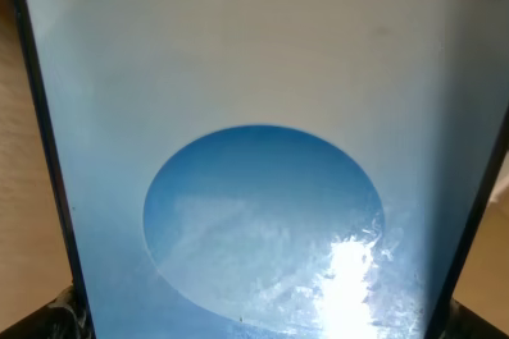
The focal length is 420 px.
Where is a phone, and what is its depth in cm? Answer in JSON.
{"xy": [281, 82], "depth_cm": 6.2}
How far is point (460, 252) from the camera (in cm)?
7.5
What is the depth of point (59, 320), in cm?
7.9
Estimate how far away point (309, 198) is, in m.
0.071
